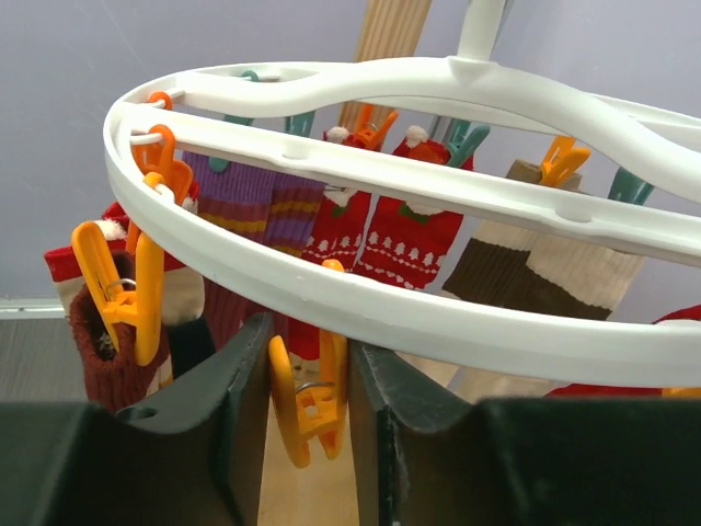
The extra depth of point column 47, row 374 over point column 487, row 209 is 38.3 cm.
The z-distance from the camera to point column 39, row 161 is 56.9 cm.
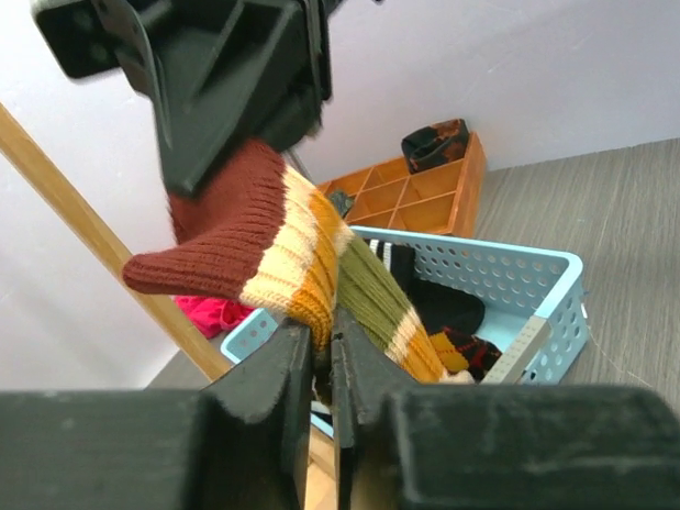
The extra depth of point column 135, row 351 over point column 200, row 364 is 34.7 cm.
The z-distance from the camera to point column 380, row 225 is 64.8 cm.
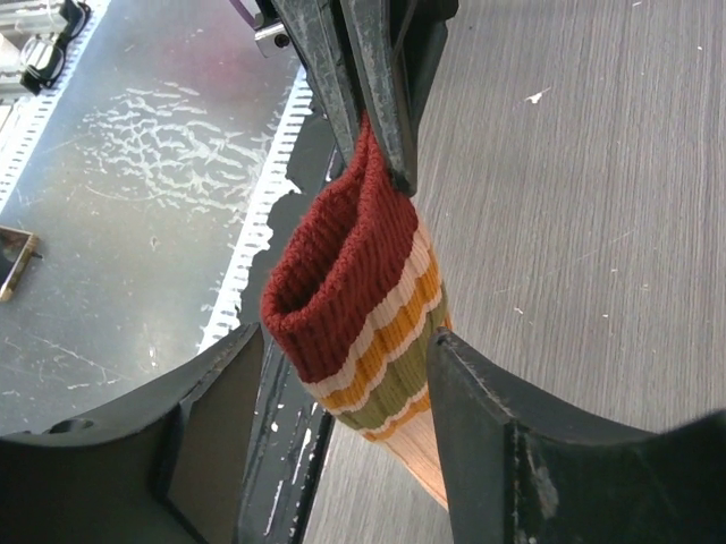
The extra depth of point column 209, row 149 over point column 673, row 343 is 18.0 cm.
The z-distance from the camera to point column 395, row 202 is 13.9 cm.
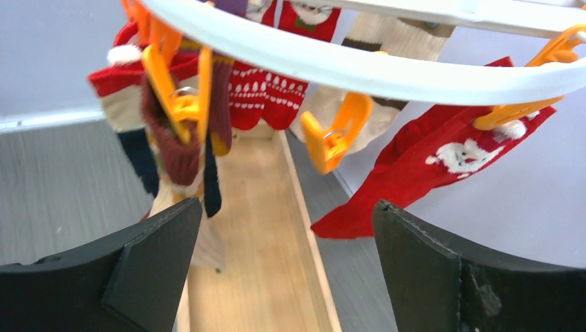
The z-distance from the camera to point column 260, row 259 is 53.4 cm.
